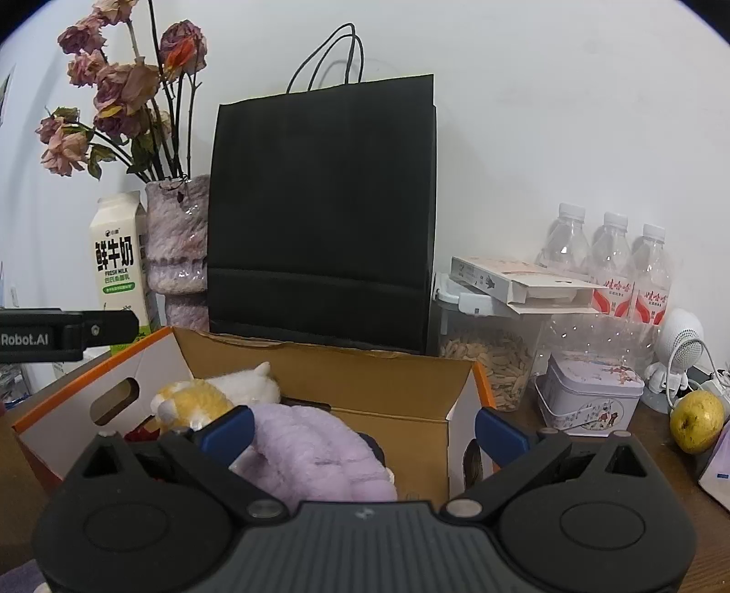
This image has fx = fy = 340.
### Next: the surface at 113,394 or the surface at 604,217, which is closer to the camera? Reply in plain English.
the surface at 113,394

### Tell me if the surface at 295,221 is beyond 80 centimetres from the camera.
no

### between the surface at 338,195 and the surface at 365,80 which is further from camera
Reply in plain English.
The surface at 365,80, I'd say.

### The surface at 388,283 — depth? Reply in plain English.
The surface at 388,283 sits about 31.5 centimetres away.

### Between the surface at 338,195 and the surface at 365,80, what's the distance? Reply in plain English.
Straight line: 20.2 centimetres.

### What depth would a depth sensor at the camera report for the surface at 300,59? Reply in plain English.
35.7 centimetres from the camera.

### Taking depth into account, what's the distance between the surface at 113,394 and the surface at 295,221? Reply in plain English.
About 25.2 centimetres, straight-line.

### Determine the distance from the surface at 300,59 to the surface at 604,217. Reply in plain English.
approx 45.1 centimetres

